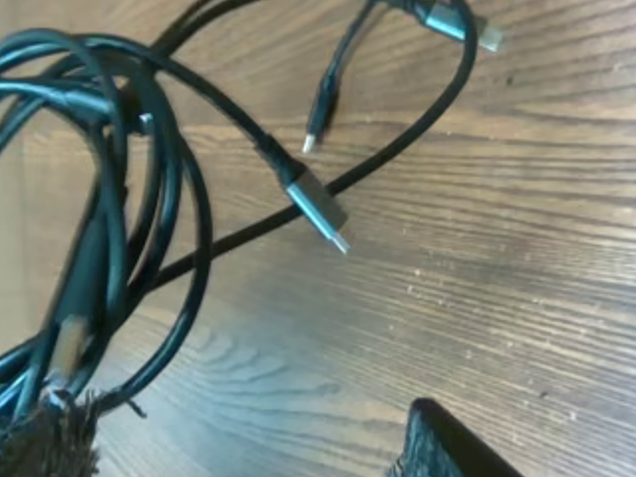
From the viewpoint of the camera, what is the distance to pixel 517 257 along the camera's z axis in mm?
304

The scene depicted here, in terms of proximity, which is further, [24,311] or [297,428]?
[24,311]

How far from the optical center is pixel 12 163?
0.87 metres

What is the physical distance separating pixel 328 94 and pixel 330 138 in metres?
0.03

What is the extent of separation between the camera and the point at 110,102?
0.17m

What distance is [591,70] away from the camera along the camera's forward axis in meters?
0.27

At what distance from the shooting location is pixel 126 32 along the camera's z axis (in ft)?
1.90

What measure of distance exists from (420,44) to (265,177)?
0.15 meters

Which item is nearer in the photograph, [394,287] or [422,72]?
[422,72]

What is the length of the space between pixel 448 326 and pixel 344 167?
10.8 cm

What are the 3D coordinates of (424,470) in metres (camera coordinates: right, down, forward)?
(0.013, 0.030, 0.087)

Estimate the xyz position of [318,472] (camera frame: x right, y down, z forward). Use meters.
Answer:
(-0.001, 0.149, 0.428)

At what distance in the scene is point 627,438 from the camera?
0.28 metres

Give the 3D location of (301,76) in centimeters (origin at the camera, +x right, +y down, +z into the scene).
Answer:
(-1.1, -10.2, 40.2)

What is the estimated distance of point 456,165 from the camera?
32.3 cm

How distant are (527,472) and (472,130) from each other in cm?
16.0

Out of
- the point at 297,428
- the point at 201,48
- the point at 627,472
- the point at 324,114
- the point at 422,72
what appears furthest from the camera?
the point at 201,48

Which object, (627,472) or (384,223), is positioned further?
(384,223)

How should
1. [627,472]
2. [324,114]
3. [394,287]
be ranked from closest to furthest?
1. [627,472]
2. [394,287]
3. [324,114]

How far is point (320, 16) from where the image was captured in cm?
38.2

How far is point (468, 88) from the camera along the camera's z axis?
12.27 inches

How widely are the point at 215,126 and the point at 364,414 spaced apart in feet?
0.76

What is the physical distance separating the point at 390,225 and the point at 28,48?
0.22 meters
